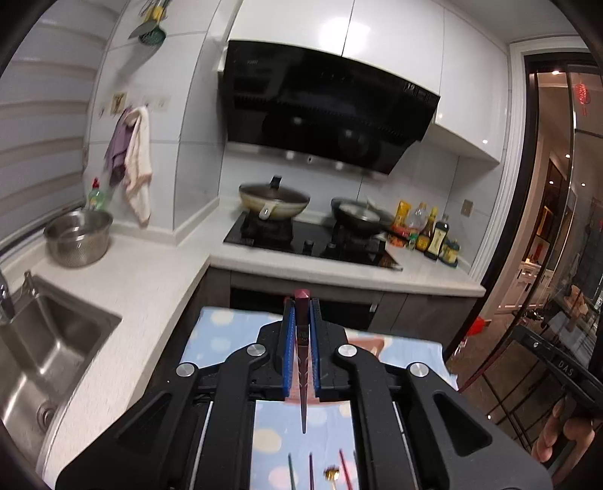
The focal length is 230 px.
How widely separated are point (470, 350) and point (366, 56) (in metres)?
2.365

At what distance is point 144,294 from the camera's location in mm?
475

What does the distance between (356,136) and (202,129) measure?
700 mm

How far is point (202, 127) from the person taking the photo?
0.750 meters

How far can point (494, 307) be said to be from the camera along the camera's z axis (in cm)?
186.9

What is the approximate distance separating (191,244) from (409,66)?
1.129 m

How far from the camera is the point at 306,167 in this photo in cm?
122.0

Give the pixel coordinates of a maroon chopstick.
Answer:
[302,362]

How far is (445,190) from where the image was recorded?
131.5 cm

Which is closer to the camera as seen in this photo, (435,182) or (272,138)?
(272,138)

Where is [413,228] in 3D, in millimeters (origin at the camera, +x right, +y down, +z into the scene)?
(674, -94, 1286)

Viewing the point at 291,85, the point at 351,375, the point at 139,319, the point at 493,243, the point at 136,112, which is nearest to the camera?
the point at 351,375

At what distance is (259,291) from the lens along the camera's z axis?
82.8cm

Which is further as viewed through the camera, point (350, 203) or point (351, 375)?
point (350, 203)

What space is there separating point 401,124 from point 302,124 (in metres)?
0.455

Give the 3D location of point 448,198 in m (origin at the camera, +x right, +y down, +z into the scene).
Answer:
(0.999, -0.317, 1.331)

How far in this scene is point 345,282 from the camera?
81.7 cm

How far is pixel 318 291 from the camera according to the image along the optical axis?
2.753ft
